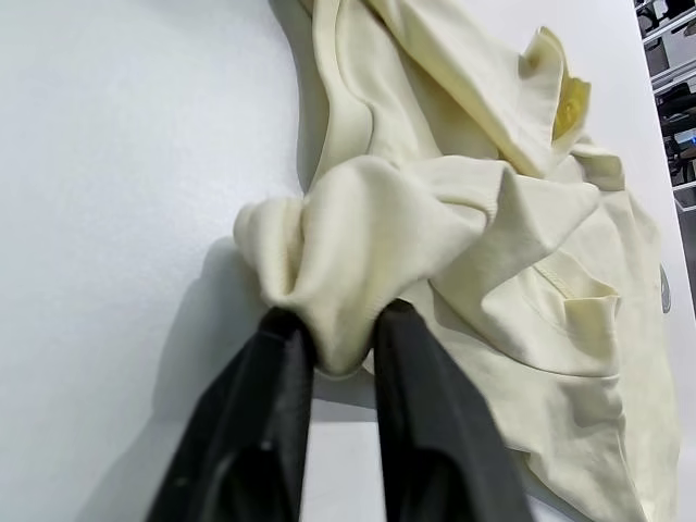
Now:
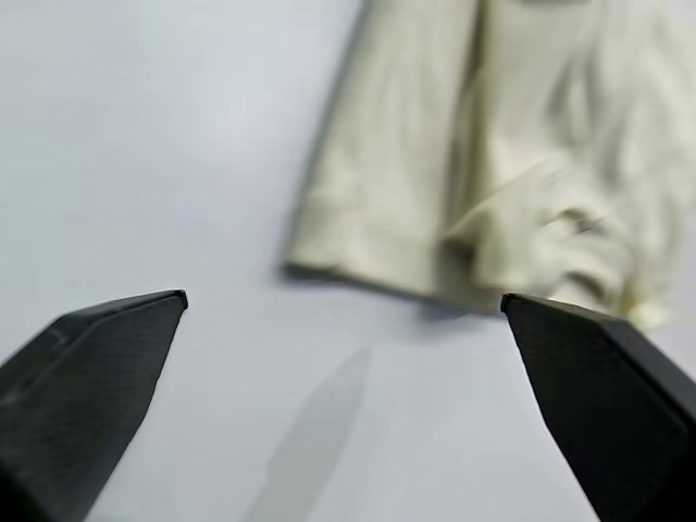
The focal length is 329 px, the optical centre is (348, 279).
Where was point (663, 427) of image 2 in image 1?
on the gripper
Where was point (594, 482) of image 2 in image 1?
on the gripper
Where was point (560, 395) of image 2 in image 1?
on the gripper
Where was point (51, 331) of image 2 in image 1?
on the gripper
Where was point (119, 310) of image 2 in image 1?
on the gripper
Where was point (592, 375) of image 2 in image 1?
on the gripper
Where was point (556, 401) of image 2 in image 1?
on the gripper
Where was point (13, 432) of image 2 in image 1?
on the gripper
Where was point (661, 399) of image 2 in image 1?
on the gripper
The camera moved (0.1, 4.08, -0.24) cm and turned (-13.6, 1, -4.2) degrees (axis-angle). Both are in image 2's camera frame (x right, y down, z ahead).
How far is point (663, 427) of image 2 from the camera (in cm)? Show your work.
Same point in image 1: it moves with the camera, so can't triangulate
Estimated depth ≈ 5.0 cm
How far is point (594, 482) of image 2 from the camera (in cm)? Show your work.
Same point in image 1: it moves with the camera, so can't triangulate
Estimated depth ≈ 6.3 cm
